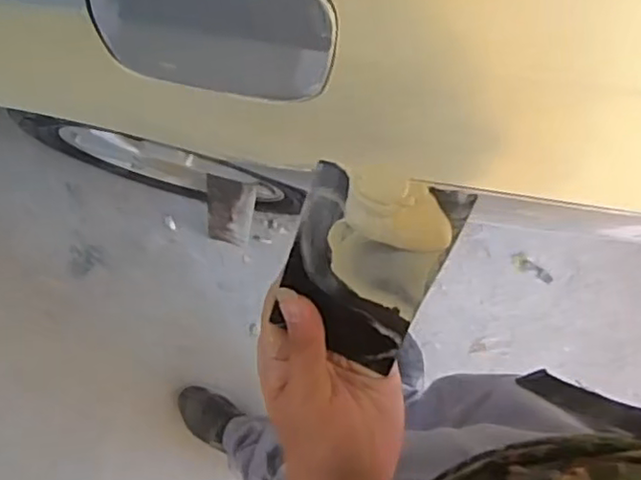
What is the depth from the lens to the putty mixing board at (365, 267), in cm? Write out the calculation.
Opposite edges: (420, 182), (339, 355)
Actual span parallel to the image plane: about 9.7 cm
Apparent span = sqrt((420 - 339)^2 + (355 - 182)^2) = 191 px
Focal length: about 630 px
Depth = focal length * actual span / apparent span = 630 * 9.7 / 191 = 32.0 cm
